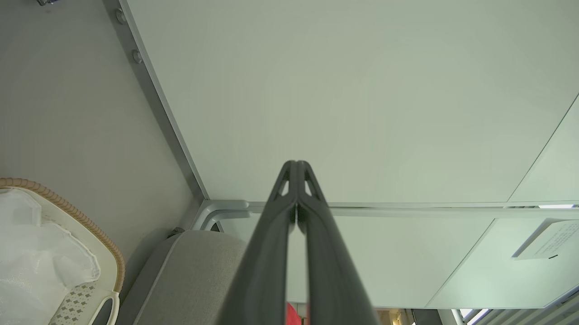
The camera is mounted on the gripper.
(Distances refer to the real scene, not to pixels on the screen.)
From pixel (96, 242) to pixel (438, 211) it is 98.7 centimetres.
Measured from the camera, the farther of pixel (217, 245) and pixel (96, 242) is pixel (217, 245).
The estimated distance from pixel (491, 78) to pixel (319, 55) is 41.0 centimetres.
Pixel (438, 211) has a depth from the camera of 80.7 centimetres.
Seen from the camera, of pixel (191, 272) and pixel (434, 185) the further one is pixel (434, 185).
